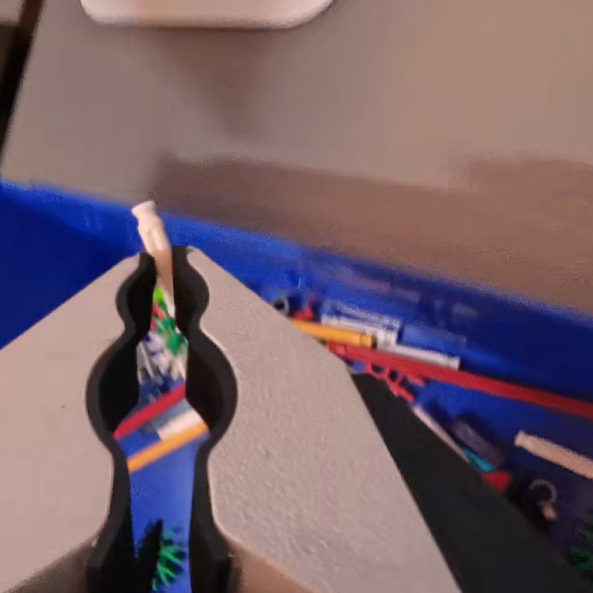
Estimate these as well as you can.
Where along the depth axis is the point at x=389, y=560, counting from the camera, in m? I'd estimate 0.071 meters.
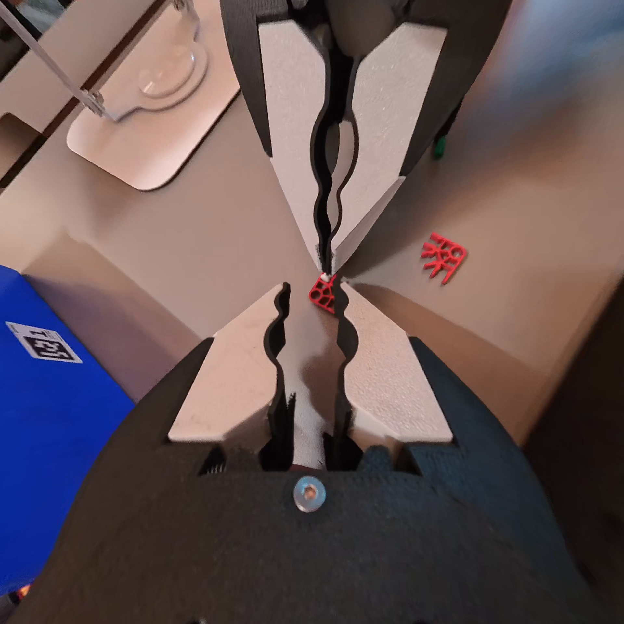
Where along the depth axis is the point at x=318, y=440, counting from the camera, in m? I'd estimate 0.150 meters.
